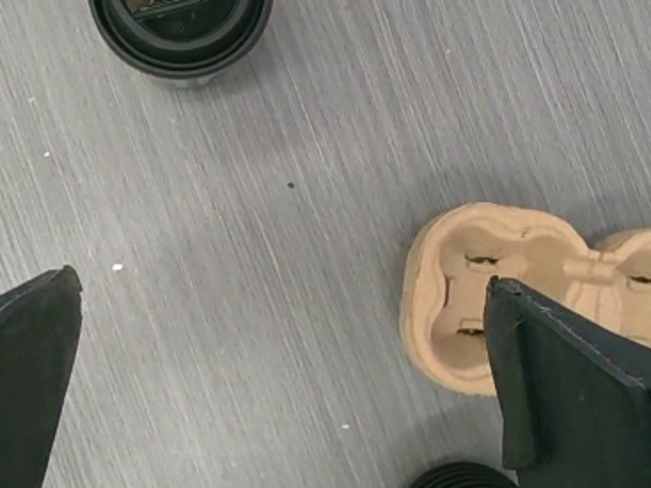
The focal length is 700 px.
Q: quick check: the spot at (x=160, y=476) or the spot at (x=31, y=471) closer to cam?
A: The spot at (x=31, y=471)
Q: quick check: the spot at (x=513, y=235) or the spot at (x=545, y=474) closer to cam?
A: The spot at (x=545, y=474)
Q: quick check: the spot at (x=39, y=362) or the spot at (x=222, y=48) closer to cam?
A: The spot at (x=39, y=362)
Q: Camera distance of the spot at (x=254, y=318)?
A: 437 mm
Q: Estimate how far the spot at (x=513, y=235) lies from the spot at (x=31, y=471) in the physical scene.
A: 323 mm
